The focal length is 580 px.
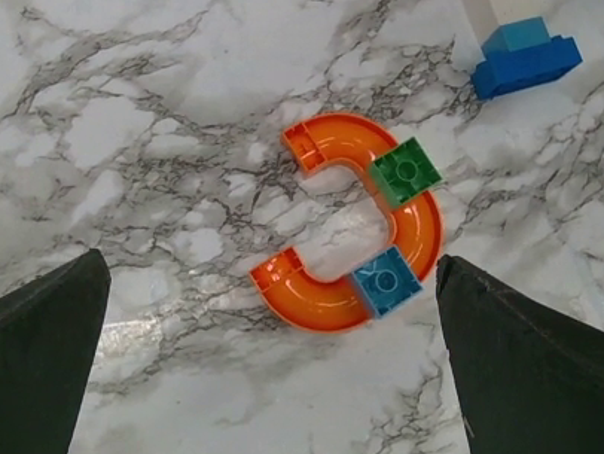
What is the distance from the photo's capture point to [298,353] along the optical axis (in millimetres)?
365

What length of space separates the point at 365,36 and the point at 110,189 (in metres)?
0.202

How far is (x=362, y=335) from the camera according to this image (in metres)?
0.371

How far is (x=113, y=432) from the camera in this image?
0.345 meters

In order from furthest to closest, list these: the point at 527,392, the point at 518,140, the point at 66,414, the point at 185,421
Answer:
the point at 518,140, the point at 185,421, the point at 66,414, the point at 527,392

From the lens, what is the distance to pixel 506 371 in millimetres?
105

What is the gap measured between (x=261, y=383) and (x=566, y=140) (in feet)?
0.876

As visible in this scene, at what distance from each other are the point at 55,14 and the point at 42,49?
27 millimetres

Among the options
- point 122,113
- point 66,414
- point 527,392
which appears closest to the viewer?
point 527,392

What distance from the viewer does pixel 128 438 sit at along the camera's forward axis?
1.134ft

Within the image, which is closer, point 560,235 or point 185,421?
point 185,421

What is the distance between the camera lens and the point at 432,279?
0.382 metres

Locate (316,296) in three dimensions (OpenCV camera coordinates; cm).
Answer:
(0.8, 4.2, 35.7)

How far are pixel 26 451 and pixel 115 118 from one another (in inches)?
11.67

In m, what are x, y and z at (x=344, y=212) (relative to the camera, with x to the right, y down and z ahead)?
(0.027, -0.010, 0.382)

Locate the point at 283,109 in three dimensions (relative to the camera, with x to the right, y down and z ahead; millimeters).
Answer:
(-13, -79, 387)

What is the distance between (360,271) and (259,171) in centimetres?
9.5

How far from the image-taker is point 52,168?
1.192 feet

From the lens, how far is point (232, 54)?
0.389m

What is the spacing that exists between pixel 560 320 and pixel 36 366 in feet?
0.315

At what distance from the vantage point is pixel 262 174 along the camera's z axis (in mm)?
379

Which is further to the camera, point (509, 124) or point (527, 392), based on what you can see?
point (509, 124)

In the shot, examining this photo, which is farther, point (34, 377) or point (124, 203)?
point (124, 203)
